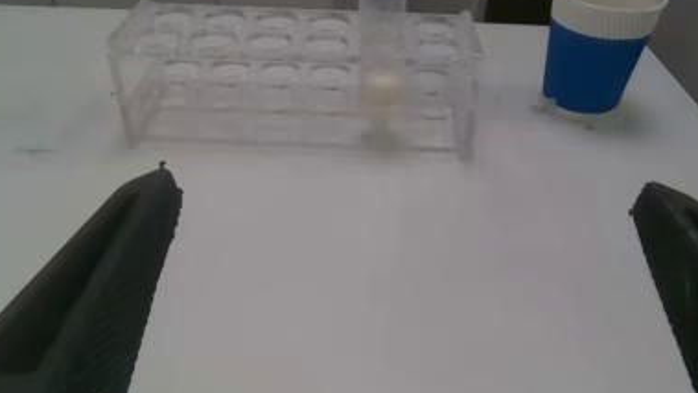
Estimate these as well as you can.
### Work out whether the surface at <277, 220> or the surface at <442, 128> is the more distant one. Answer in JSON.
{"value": "surface at <442, 128>"}

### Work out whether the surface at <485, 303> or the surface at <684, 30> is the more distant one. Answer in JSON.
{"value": "surface at <684, 30>"}

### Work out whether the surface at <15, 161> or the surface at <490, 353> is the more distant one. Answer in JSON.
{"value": "surface at <15, 161>"}

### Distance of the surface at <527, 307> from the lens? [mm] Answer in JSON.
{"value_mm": 307}

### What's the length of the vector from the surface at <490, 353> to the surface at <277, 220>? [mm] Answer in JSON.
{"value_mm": 146}

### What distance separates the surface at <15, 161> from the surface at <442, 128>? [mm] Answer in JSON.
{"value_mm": 291}

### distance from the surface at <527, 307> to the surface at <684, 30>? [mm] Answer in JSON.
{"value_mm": 1491}

